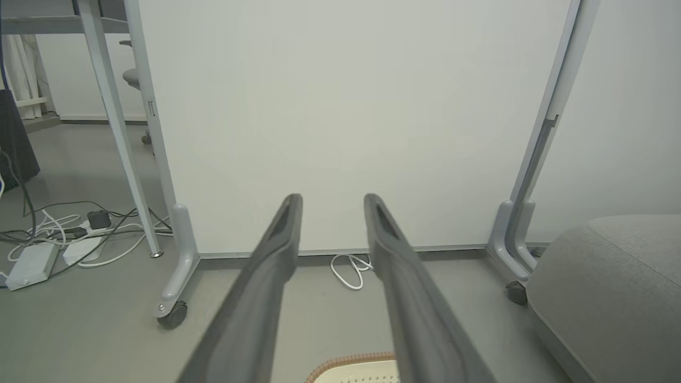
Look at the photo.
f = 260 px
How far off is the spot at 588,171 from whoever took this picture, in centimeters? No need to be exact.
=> 78 centimeters from the camera.
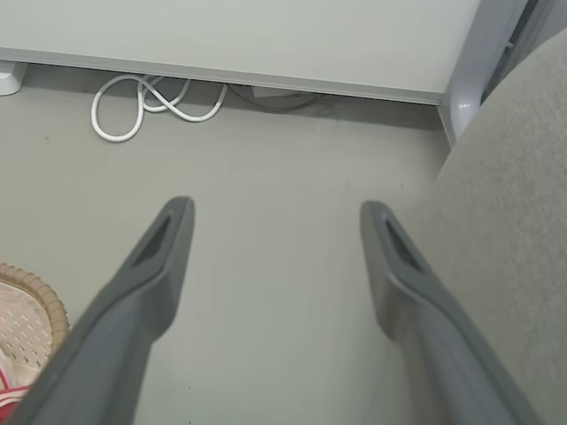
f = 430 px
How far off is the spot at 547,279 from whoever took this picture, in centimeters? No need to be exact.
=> 18 centimeters from the camera.
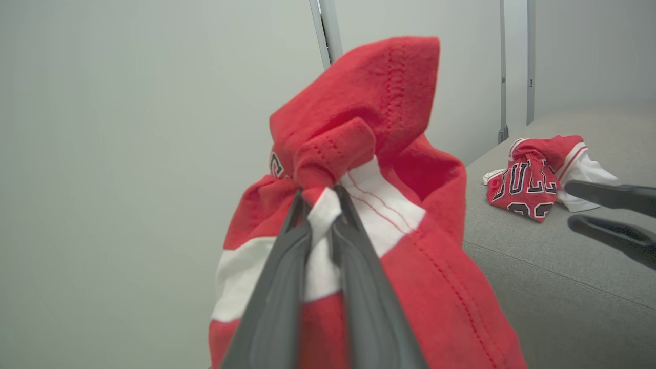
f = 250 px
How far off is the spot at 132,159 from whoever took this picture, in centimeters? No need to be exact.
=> 48 centimeters from the camera.
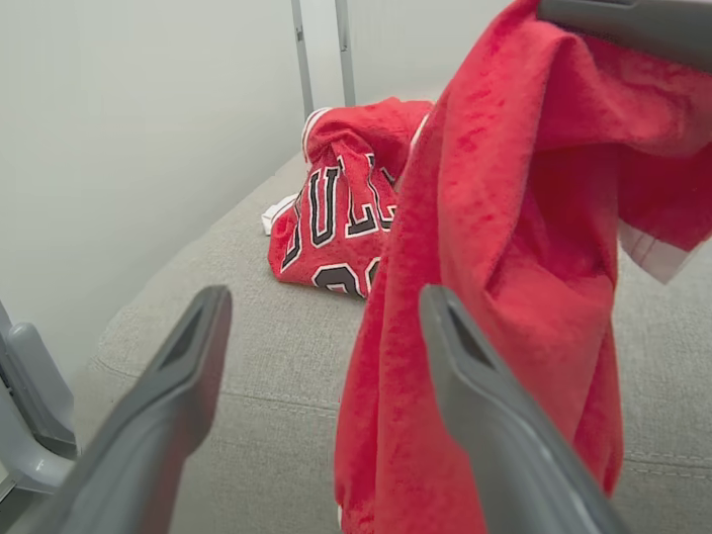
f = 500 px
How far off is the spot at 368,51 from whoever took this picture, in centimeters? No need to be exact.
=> 138 centimeters from the camera.
